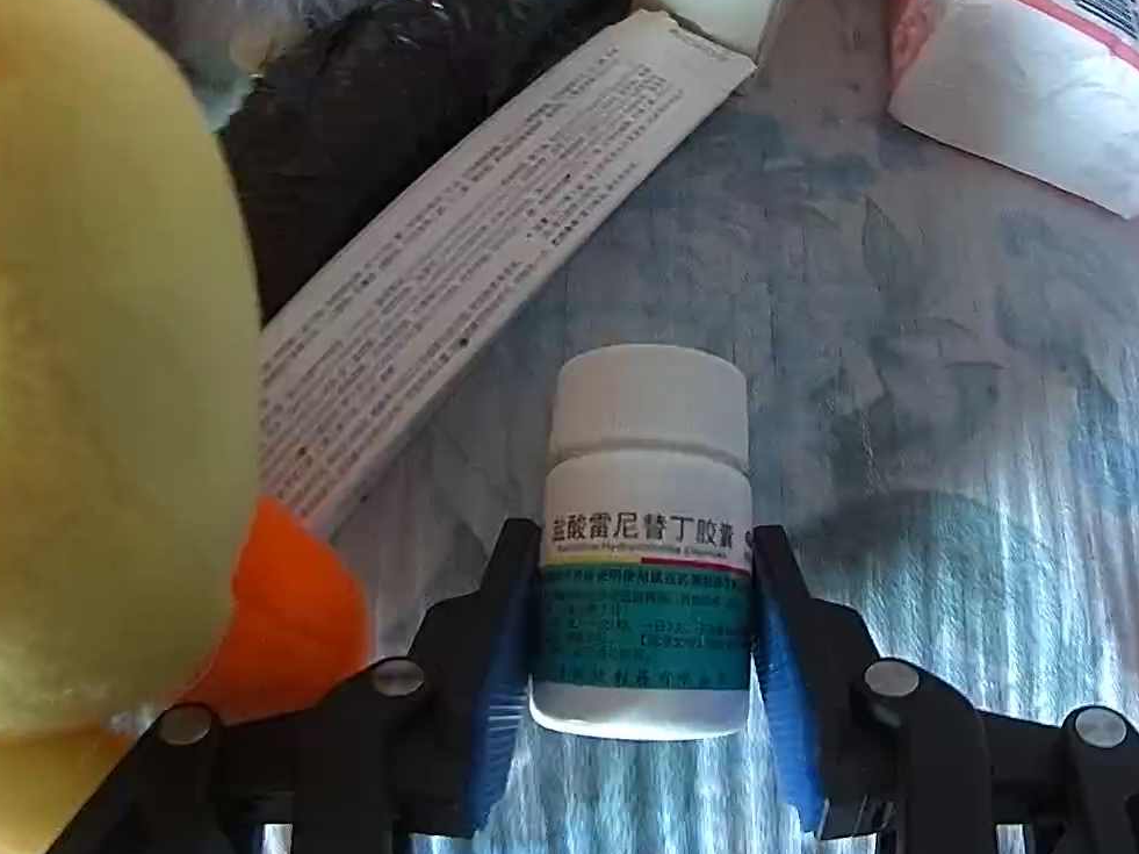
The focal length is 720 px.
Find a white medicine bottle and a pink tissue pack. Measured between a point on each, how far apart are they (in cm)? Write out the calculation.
White medicine bottle: at (644, 506), depth: about 10.4 cm
Pink tissue pack: at (1044, 18), depth: about 12.8 cm
Offset in the image plane: about 13.4 cm
Depth offset = 12.8 - 10.4 = 2.4 cm
Straight-line distance = sqrt(offset in the image plane^2 + depth offset^2) = sqrt(13.4^2 + 2.4^2) = 13.6 cm
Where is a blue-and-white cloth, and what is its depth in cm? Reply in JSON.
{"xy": [930, 389], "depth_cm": 15.3}
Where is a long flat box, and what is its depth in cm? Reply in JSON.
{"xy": [475, 263], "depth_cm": 12.7}
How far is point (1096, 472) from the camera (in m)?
0.15
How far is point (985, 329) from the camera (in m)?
0.16
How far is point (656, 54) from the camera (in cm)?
15.5
